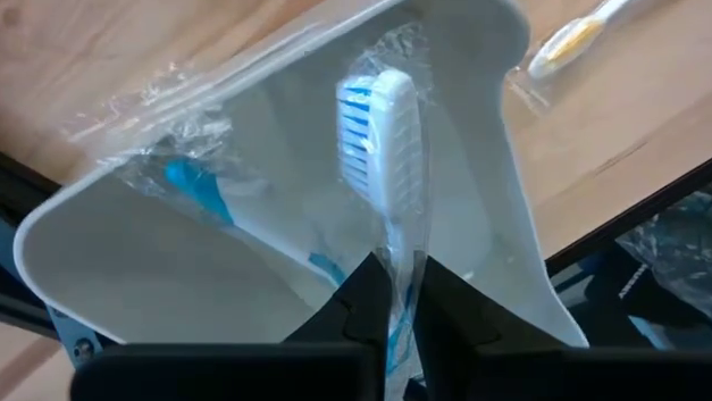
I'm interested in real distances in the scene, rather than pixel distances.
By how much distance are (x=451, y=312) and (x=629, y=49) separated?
0.19 m

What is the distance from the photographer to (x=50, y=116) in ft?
0.51

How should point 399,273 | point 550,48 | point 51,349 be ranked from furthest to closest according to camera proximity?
point 51,349
point 550,48
point 399,273

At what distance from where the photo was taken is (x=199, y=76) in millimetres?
154

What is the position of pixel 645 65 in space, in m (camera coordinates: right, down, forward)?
(0.149, -0.070, 0.186)

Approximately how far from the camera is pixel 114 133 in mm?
162

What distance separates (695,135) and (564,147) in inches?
3.54

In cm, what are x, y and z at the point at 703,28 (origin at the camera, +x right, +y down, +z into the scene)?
(17.2, -8.5, 17.9)

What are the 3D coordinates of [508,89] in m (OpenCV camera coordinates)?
(0.075, -0.055, 0.180)

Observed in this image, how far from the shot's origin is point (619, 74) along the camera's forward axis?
0.19 m

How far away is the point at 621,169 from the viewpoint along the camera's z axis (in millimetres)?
226

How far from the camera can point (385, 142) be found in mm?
78

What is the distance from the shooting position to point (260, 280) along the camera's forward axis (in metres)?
0.21

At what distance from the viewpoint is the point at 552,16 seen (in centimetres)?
16.3

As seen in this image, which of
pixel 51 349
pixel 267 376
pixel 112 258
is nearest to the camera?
pixel 267 376

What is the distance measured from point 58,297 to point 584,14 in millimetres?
226

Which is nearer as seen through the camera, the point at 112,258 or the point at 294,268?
the point at 112,258

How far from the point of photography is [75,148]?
0.16 m

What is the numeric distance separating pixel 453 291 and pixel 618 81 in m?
0.18

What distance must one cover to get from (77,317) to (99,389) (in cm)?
9.2

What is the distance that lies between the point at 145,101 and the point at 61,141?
0.140 feet

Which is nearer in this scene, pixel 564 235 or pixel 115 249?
pixel 115 249

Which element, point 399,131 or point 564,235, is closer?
point 399,131
